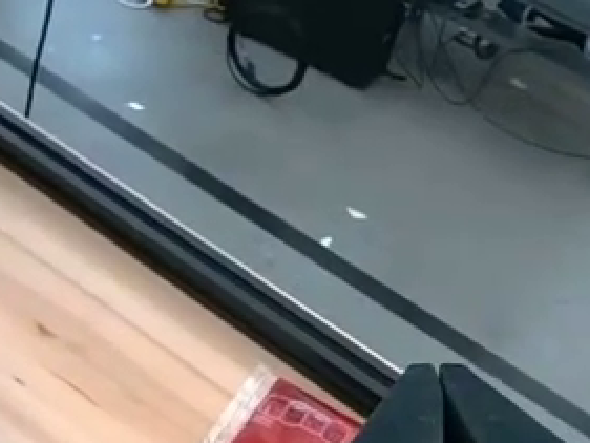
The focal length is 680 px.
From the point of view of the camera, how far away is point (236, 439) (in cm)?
29.3

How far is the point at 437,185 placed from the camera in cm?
214.7

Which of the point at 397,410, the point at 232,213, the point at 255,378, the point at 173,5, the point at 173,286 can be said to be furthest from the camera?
the point at 173,5

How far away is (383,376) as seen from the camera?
32.1 cm

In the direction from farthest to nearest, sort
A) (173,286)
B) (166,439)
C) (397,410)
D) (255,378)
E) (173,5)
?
(173,5), (173,286), (255,378), (166,439), (397,410)

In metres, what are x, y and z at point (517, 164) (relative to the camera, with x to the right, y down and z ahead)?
(0.810, -0.206, 2.412)

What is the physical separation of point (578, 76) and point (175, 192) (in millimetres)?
2271

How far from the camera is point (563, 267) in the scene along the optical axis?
199.1 cm

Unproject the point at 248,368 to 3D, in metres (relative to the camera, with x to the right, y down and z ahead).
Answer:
(-0.022, 0.072, 0.332)

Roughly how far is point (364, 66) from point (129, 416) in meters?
2.191

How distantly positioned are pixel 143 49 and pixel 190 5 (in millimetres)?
395

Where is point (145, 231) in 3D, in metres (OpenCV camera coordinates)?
(-0.076, 0.006, 0.368)

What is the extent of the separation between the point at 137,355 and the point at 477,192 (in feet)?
6.496

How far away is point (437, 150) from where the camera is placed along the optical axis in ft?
7.622

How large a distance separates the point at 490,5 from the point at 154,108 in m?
1.537

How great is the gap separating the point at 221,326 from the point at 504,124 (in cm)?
246.7

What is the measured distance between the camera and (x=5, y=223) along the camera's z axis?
37.2cm

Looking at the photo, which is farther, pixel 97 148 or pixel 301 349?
pixel 97 148

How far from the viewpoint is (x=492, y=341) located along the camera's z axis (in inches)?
65.32

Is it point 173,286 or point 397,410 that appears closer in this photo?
point 397,410

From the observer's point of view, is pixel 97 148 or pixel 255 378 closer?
pixel 255 378

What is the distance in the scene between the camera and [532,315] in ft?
5.825

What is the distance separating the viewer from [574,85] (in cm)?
313.3
